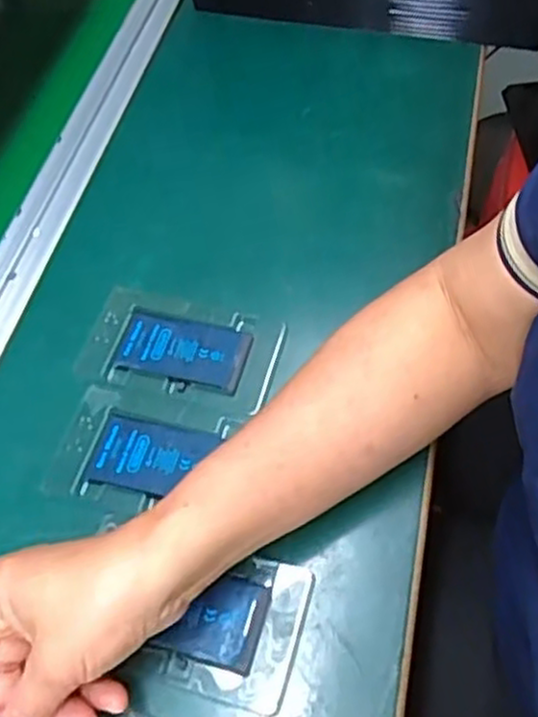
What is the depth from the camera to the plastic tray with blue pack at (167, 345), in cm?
49.5
